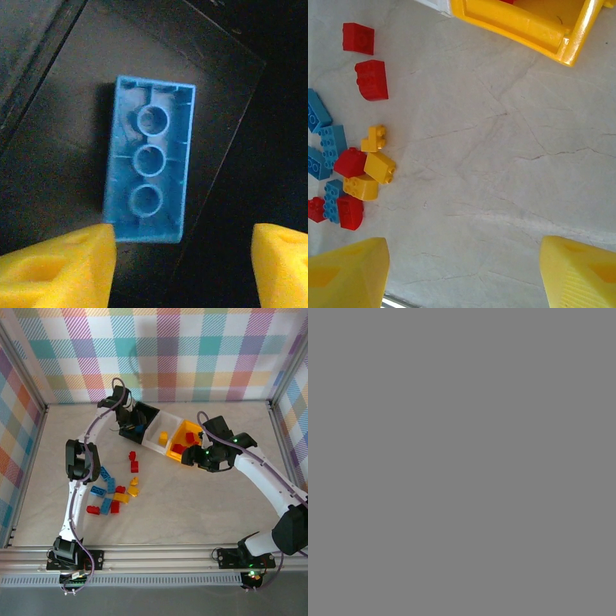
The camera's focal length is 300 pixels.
(1) Alignment to the black bin at 49,80, two components please: lateral and vertical. I need it in inches. Digits only. Count left and up as positive.
Solution: [+2.3, +1.4]
(2) Compute the depth of the black bin at 49,80 in camera coordinates. I need it in inches. Digits only.
Solution: 5.0
